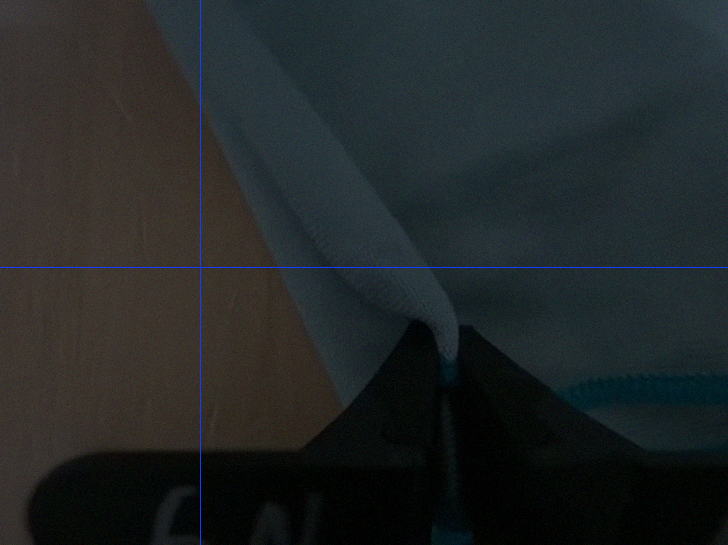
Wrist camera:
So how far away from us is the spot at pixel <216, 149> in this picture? around 127 mm
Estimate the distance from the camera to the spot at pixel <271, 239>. around 121 mm
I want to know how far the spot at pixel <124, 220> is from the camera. around 126 mm
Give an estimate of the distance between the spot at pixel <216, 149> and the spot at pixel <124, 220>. around 28 mm
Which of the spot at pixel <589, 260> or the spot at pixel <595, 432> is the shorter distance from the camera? the spot at pixel <595, 432>
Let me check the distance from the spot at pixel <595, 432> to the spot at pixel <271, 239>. around 85 mm
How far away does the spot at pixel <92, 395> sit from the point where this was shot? around 119 mm
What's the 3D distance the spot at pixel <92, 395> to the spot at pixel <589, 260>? around 125 mm
